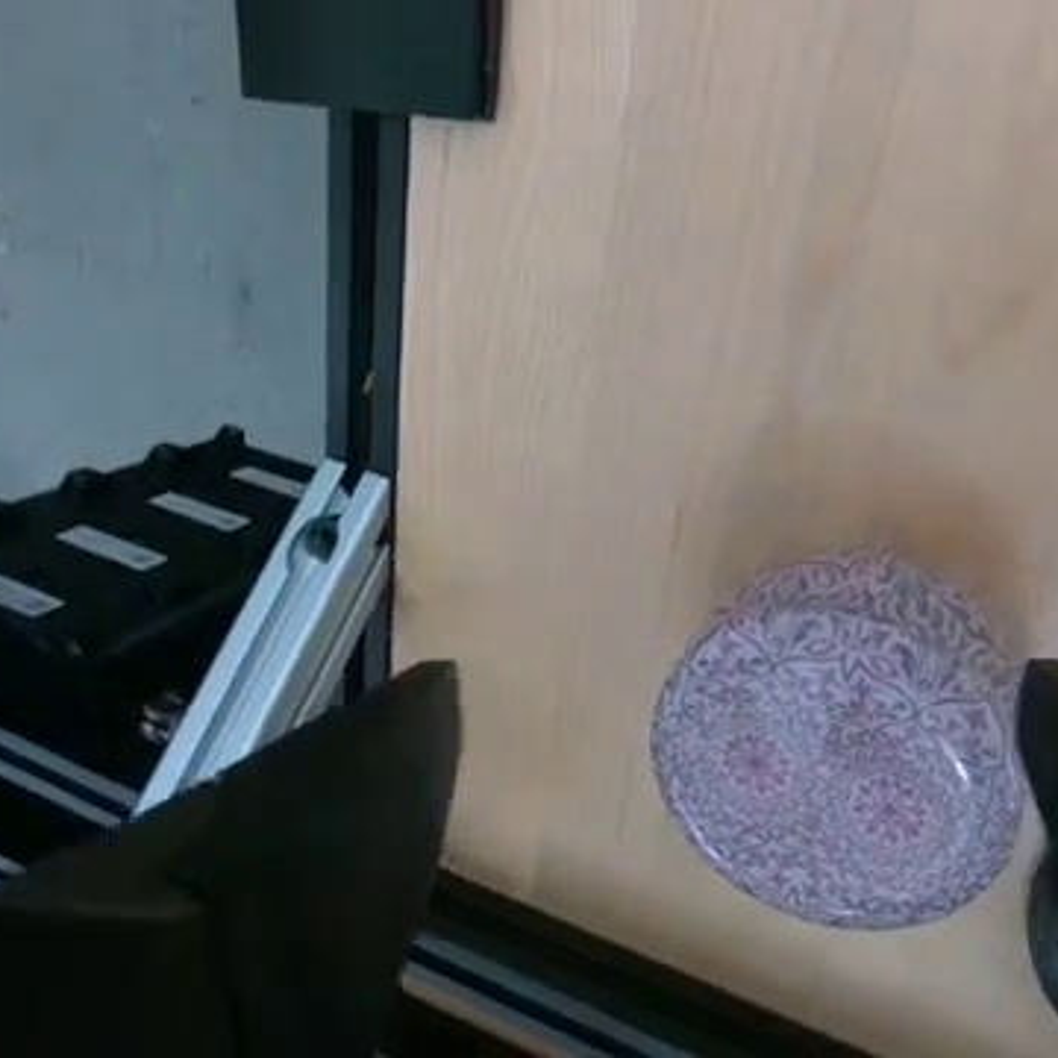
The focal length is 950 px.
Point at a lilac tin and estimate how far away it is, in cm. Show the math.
Pixel: (839, 739)
Edge pixels: (832, 557), (840, 927)
Span in pixels = sqrt((840 - 832)^2 + (927 - 557)^2) = 370 px
Actual span ≈ 6.1 cm
Depth = focal length * actual span / span in pixels = 950 * 6.1 / 370 = 15.7 cm
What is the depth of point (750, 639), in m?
0.150
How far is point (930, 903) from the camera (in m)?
0.151
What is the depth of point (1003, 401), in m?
0.160
